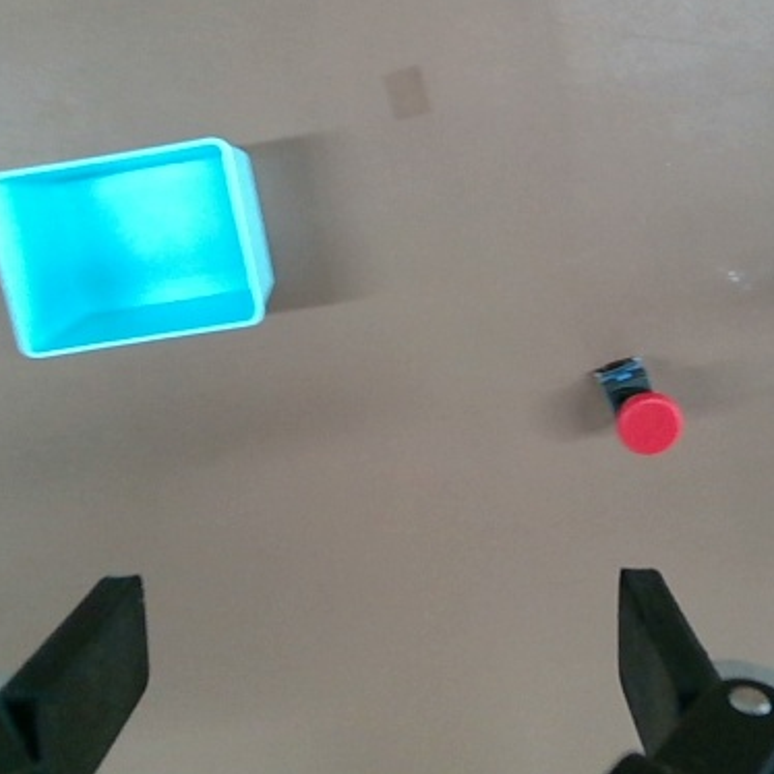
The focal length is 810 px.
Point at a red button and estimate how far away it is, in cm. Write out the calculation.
Position in the image: (648, 419)
Edge pixels: (617, 423), (681, 423)
Span in the image = 681 - 617 = 64 px
Actual span ~ 3.8 cm
Distance from the camera = focal length * actual span / span in the image = 810 * 3.8 / 64 = 48.1 cm
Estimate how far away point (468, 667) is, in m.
0.586
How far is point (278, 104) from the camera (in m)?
0.506
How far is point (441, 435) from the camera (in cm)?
55.0
